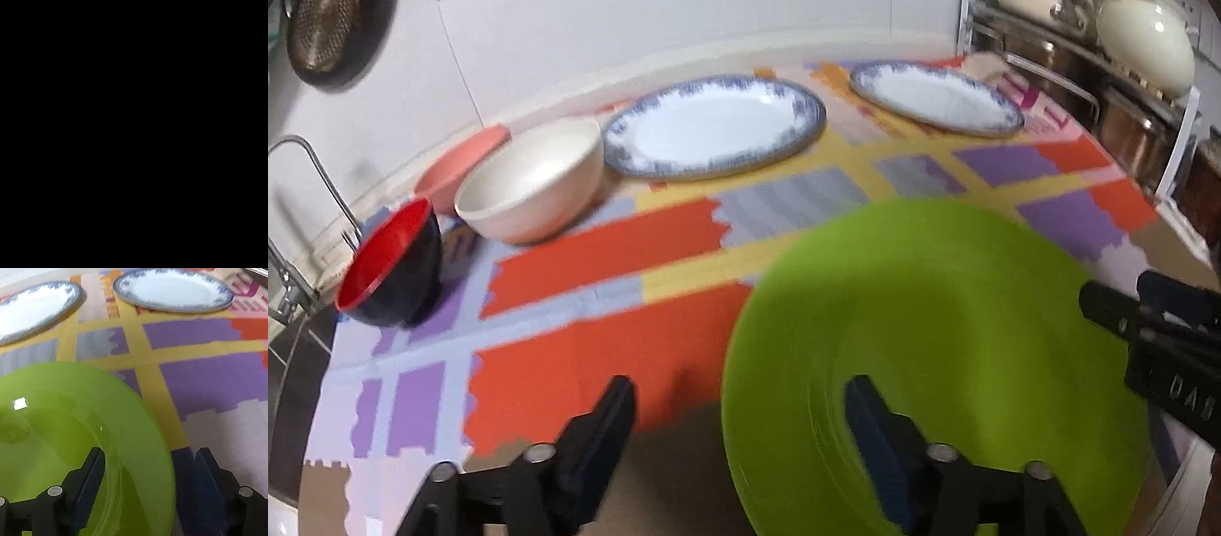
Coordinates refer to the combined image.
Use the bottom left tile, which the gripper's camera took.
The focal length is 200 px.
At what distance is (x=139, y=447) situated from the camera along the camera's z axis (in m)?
0.13

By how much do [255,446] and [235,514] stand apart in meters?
0.10

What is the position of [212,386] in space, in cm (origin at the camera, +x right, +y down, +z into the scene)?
(7.5, -1.4, 18.6)

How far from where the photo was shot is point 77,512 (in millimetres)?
70

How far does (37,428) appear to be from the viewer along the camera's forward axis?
16.2cm

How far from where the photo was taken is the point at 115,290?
0.991ft

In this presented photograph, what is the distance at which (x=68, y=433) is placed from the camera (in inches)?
6.10

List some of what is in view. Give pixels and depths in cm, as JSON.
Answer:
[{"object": "colourful mat", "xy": [213, 367], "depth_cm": 20.2}]

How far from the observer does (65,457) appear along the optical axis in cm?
14.6

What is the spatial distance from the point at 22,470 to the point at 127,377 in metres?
0.13

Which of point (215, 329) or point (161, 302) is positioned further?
point (161, 302)

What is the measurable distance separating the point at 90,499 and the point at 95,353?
172 millimetres

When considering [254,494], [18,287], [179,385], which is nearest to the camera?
[254,494]

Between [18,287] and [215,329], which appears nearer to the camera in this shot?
[215,329]

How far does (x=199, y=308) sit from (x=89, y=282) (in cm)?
23.9

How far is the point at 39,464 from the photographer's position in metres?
0.14

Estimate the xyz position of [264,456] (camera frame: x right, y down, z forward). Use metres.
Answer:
(0.105, 0.046, 0.139)

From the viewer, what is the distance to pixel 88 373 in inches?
6.60
